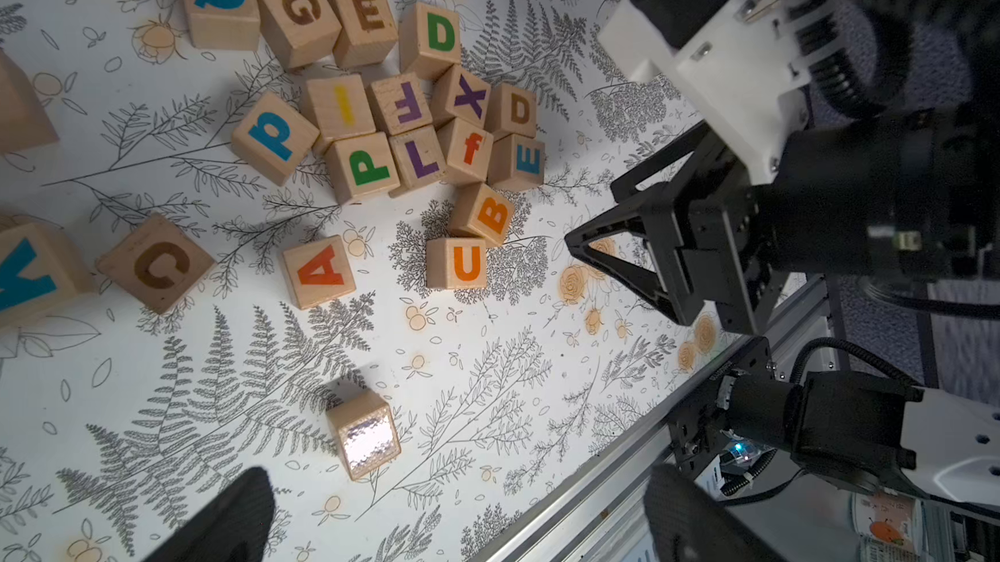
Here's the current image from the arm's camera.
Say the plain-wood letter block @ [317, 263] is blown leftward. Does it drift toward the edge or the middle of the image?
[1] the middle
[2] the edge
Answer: 2
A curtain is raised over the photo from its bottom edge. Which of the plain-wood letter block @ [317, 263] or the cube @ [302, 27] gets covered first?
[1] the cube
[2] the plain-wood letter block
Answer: 2
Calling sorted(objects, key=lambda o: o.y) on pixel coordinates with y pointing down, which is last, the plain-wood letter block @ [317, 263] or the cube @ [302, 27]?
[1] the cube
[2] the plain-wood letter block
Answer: 2
